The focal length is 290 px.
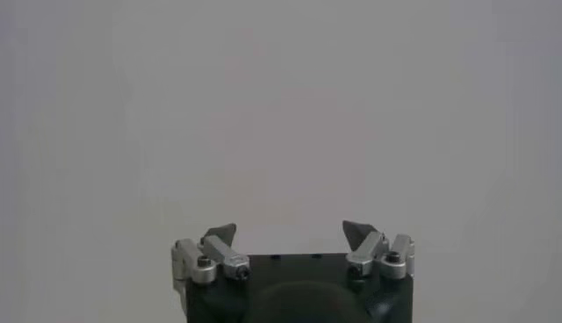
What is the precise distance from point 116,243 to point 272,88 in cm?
27.3

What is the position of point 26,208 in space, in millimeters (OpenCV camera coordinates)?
(-313, 51, 350)

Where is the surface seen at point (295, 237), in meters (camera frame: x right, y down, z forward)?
(0.015, 0.087, 0.358)

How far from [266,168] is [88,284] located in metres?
0.264

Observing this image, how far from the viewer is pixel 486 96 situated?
1.186ft

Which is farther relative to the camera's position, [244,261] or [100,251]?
[100,251]

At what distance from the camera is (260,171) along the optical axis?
358 millimetres

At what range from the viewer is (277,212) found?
358mm

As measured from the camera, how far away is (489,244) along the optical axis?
34.0 cm

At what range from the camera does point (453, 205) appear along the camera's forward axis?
356 millimetres

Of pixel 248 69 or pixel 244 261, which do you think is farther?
pixel 248 69

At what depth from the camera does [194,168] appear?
35.7 centimetres

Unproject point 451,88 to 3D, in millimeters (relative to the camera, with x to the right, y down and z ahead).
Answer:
(212, -99, 361)

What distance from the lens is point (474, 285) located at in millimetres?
333

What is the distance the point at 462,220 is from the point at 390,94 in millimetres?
179

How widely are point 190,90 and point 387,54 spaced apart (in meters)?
0.250

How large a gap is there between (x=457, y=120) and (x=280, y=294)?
341 mm

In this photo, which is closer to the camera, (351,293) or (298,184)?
(351,293)

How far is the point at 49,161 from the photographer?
35.5 cm

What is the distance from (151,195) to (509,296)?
1.435ft

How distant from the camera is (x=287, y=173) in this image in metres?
0.359
